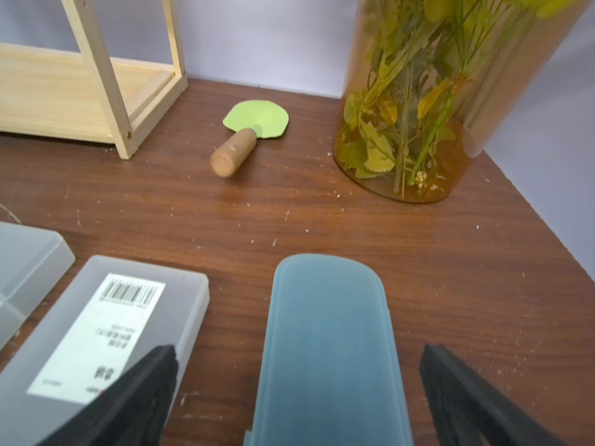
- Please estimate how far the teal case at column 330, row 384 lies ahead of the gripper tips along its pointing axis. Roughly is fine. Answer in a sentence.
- Measured along the approach axis, the fingertips are short of the teal case by 2 cm.
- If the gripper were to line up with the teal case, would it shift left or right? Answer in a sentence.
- The lateral correction needed for the teal case is to the right.
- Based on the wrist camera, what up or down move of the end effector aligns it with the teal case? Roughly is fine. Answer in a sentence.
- Seen from the wrist camera, the teal case sits off the gripper axis vertically, at 5 cm down.
